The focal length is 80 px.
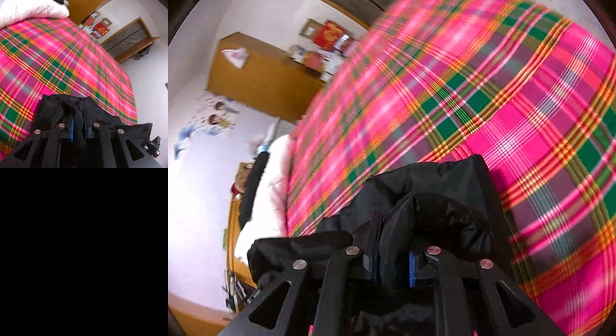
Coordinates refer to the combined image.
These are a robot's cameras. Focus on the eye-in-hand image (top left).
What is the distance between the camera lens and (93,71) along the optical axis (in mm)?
524

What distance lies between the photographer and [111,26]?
1902mm

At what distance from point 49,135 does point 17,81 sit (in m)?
0.230

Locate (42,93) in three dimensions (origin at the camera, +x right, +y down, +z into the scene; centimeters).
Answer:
(-13.8, 3.0, 23.7)

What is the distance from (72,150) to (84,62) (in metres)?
0.482

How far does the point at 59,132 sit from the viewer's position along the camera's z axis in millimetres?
63

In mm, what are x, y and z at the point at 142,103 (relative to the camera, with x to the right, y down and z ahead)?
(1186, 371, 1243)

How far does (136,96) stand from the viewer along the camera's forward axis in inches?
57.69

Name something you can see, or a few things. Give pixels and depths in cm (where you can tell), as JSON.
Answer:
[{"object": "black padded jacket", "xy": [58, 110]}, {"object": "wooden door", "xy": [129, 38], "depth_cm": 220.3}, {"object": "white duvet", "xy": [21, 14]}]

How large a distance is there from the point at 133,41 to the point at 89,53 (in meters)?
2.774

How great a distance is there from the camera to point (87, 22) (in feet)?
5.776

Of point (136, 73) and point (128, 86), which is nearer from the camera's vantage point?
point (128, 86)

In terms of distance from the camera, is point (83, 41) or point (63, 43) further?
point (83, 41)

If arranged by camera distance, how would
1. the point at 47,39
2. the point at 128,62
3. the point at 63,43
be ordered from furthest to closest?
the point at 128,62
the point at 63,43
the point at 47,39

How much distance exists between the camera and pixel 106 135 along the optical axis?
61 mm

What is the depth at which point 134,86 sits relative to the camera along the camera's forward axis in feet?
5.419

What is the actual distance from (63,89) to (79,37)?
58.5cm

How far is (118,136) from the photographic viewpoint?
0.059 m
